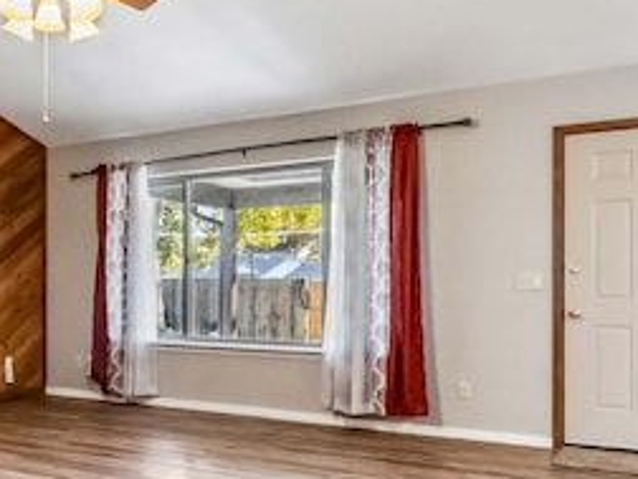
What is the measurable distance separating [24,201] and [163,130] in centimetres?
147

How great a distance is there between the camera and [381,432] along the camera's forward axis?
19.5 feet

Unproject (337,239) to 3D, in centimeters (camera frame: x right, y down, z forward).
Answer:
(11, 1, 620)

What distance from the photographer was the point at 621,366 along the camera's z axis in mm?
5472

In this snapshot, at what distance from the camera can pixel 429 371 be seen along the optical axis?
5928 millimetres

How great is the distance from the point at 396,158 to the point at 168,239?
89.0 inches

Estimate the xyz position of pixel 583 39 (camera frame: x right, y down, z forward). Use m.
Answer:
(1.48, -1.13, 5.33)

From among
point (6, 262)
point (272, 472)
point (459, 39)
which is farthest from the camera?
point (6, 262)

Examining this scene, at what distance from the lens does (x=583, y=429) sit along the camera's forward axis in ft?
18.1

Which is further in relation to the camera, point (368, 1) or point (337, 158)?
point (337, 158)

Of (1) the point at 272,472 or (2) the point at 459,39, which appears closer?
(1) the point at 272,472

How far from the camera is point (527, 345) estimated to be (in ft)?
18.6

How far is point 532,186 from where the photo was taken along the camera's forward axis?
5743 mm

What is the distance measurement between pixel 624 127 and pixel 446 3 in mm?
1353

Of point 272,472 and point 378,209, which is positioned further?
point 378,209

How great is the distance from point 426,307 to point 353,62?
68.4 inches

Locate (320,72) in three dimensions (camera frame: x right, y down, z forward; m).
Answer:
(-0.03, -1.13, 5.90)

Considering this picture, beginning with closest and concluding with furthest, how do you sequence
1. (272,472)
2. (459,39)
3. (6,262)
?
(272,472) < (459,39) < (6,262)

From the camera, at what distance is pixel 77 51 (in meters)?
6.00

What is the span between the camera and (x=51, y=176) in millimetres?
7495

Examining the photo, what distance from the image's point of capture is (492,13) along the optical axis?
17.0 ft

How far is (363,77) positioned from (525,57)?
102cm

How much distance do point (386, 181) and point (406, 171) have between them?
152mm
